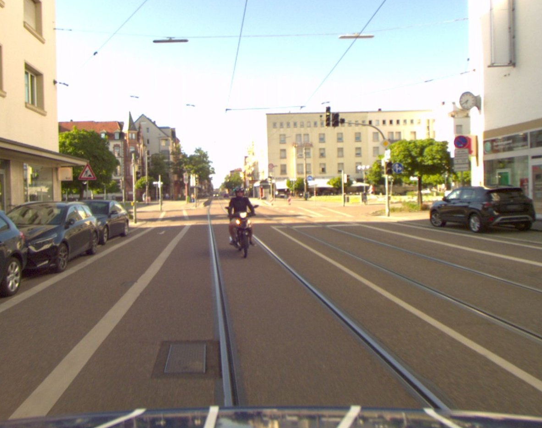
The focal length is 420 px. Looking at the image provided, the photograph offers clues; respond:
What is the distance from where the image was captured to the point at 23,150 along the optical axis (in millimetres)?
13049

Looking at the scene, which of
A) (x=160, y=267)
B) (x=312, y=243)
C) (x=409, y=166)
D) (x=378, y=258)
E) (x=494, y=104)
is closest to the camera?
(x=160, y=267)

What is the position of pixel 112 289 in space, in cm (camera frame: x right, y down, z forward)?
(-294, 137, 734)

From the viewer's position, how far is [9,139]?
553 inches

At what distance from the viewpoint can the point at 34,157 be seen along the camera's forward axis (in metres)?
14.0

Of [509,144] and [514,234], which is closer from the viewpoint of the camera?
[514,234]

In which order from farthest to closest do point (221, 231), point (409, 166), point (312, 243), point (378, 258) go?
point (409, 166) > point (221, 231) > point (312, 243) > point (378, 258)

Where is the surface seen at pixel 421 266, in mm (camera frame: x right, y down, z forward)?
(3102, 1106, 9524)

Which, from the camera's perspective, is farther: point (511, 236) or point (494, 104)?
point (494, 104)

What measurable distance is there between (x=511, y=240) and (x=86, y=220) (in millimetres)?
12555

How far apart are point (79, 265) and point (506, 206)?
1316cm

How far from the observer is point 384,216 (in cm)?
2493

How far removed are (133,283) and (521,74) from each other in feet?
58.3

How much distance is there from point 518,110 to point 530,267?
11.7m

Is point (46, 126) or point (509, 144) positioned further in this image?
point (509, 144)

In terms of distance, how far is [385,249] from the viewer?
12176mm

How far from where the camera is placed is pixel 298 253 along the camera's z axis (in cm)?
1126

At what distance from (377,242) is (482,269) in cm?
440

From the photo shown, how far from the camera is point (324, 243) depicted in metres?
13.5

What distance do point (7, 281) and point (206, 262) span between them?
4582 mm

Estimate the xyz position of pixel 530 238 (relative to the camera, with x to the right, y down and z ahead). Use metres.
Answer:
(7.77, 0.71, 14.12)

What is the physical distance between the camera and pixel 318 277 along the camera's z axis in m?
8.32

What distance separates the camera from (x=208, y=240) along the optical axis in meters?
14.3
